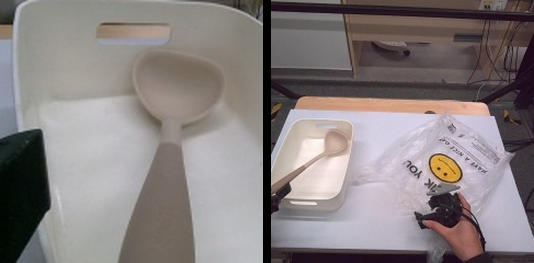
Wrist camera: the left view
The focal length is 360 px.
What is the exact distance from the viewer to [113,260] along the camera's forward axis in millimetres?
213

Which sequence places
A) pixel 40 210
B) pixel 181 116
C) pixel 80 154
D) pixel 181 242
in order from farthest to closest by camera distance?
pixel 181 116 > pixel 80 154 > pixel 181 242 > pixel 40 210

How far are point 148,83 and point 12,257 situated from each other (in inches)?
10.28

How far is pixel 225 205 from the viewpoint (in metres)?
0.25

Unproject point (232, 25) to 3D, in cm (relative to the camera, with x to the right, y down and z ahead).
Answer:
(9.5, -9.9, 32.4)

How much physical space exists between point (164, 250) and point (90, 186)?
15.3cm

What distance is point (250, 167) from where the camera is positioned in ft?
0.94

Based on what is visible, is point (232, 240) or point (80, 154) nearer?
point (232, 240)

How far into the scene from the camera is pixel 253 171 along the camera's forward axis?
28.3 centimetres

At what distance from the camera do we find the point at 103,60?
1.076 ft

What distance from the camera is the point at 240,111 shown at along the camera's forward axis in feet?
1.09

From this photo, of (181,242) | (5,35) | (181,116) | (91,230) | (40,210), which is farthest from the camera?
(5,35)

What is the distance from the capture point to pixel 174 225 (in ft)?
0.40

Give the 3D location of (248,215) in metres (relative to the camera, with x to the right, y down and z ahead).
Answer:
(0.083, 0.059, 0.246)

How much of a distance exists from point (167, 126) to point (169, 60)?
75mm

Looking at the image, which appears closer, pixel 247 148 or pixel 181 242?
pixel 181 242

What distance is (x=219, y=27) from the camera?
1.083ft

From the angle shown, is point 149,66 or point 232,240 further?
point 149,66

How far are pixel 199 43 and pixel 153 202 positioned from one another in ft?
0.80

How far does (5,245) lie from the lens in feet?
0.26

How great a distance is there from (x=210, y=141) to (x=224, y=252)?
4.40 inches

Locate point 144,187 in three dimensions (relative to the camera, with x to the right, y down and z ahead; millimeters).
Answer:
(6, 23, 148)

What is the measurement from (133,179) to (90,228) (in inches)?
2.06
